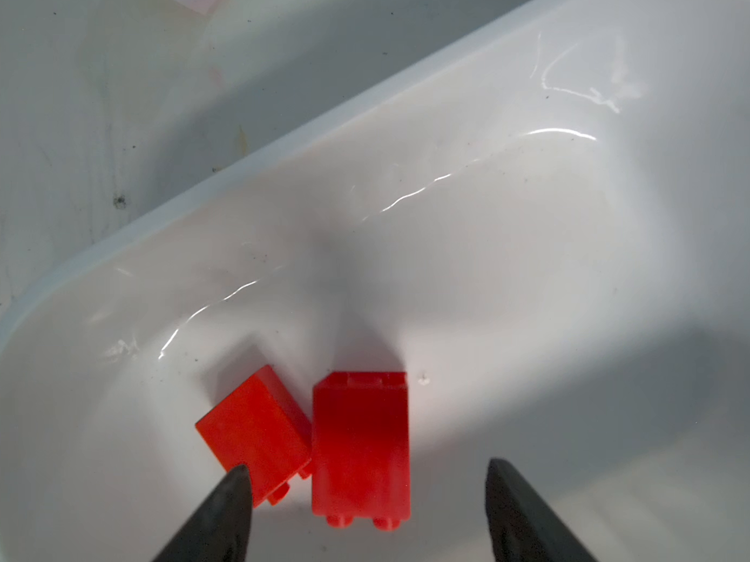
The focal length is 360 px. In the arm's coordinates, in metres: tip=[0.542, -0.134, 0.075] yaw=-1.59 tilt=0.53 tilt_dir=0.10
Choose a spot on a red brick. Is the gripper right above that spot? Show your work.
Red brick: pixel (359, 441)
Spot straight below the gripper: (371, 432)
Error right in the picture ≈ -0.004 m
Error up in the picture ≈ -0.003 m
Picture right, in the arm's axes = (cos(yaw), sin(yaw)) = (cos(-1.59), sin(-1.59)) = (-0.019, -1.000)
Picture up, in the arm's axes = (-sin(yaw), cos(yaw)) = (1.000, -0.019)
Move = error right × picture right + error up × picture up = -0.004 × (-0.019, -1.000) + (-0.003) × (1.000, -0.019) = (-0.003, 0.004) m
Goal = tip + move = (0.542, -0.134) + (-0.003, 0.004) = (0.539, -0.130) m
Distance to move = √((-0.003)² + 0.004²) = 0.005 m
Lined up (within 0.02 m)? 0.005 < 0.02, so yes
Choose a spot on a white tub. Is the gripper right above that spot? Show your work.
White tub: pixel (564, 250)
Spot straight below the gripper: (371, 432)
Error right in the picture ≈ 0.078 m
Error up in the picture ≈ 0.060 m
Picture right, in the arm's axes = (cos(yaw), sin(yaw)) = (cos(-1.59), sin(-1.59)) = (-0.019, -1.000)
Picture up, in the arm's axes = (-sin(yaw), cos(yaw)) = (1.000, -0.019)
Move = error right × picture right + error up × picture up = 0.078 × (-0.019, -1.000) + 0.060 × (1.000, -0.019) = (0.059, -0.079) m
Goal = tip + move = (0.542, -0.134) + (0.059, -0.079) = (0.601, -0.213) m
Distance to move = √(0.059² + (-0.079)²) = 0.099 m
Lined up (within 0.02 m)? 0.099 ≥ 0.02, so no
